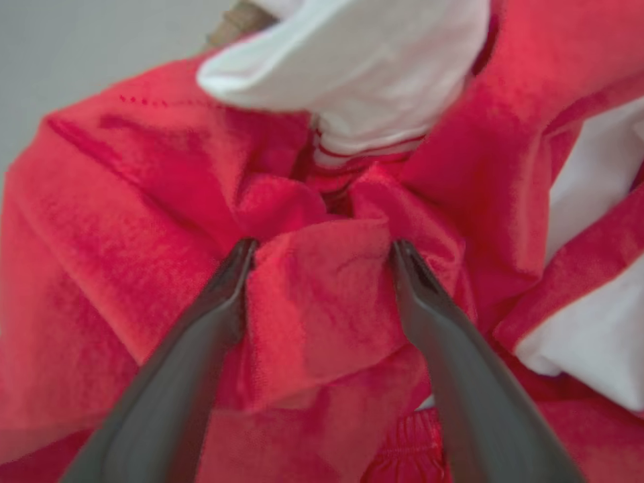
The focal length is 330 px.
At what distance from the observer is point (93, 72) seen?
241 mm

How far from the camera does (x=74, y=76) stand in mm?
241

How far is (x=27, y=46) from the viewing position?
0.243 m

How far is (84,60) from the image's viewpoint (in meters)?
0.241

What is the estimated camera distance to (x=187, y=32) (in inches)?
9.32
